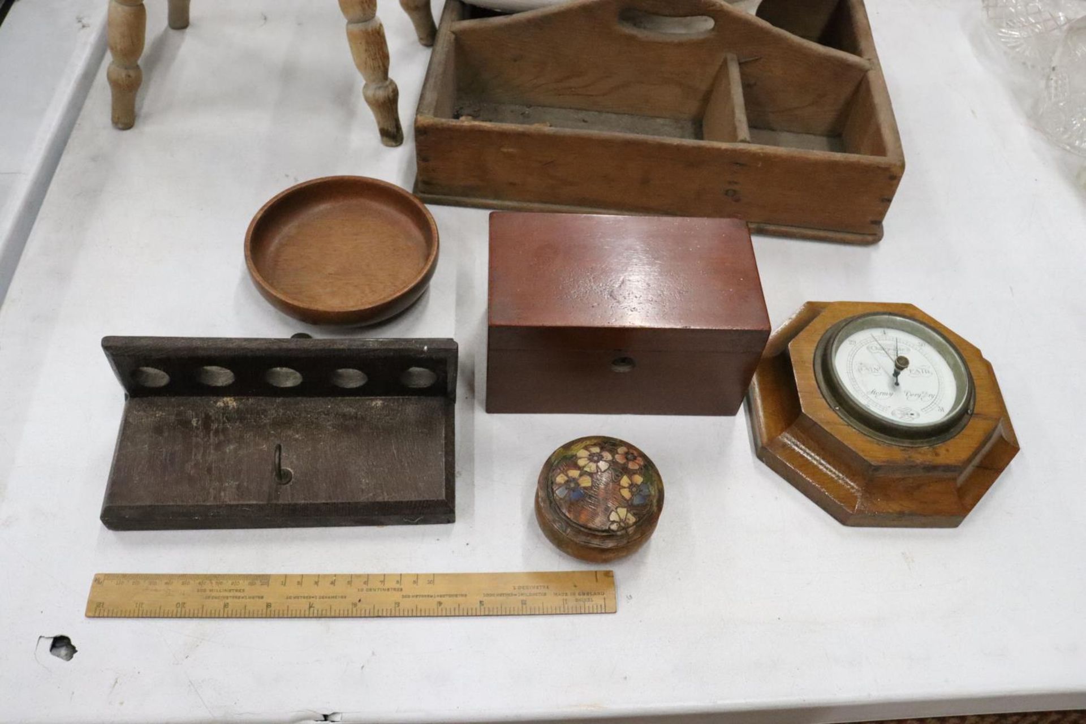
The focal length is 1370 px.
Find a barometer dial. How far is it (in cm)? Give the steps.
Pixel: (895, 378)
Opposite edges: (820, 343), (969, 413)
Apparent span = sqrt((969 - 820)^2 + (413 - 343)^2) = 165 px
True span: about 10.4 cm
Distance from the camera = focal length * true span / apparent span = 1370 * 10.4 / 165 = 86.4 cm
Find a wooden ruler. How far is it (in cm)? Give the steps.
Pixel: (352, 593)
Opposite edges: (87, 602), (612, 593)
Apparent span = sqrt((612 - 87)^2 + (602 - 593)^2) = 525 px
True span: about 31.5 cm
Distance from the camera = focal length * true span / apparent span = 1370 * 31.5 / 525 = 82.2 cm
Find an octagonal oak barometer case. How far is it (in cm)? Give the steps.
Pixel: (880, 415)
Opposite edges: (760, 362), (1002, 469)
Apparent span = sqrt((1002 - 760)^2 + (469 - 362)^2) = 265 px
True span: about 16.6 cm
Distance from the camera = focal length * true span / apparent span = 1370 * 16.6 / 265 = 85.8 cm
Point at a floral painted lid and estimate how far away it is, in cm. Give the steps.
Pixel: (599, 494)
Opposite edges: (539, 487), (663, 501)
Apparent span = sqrt((663 - 539)^2 + (501 - 487)^2) = 125 px
True span: about 7.4 cm
Distance from the camera = focal length * true span / apparent span = 1370 * 7.4 / 125 = 81.1 cm
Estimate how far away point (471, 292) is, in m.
0.968
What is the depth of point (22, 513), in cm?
84.5
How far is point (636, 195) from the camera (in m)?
0.983
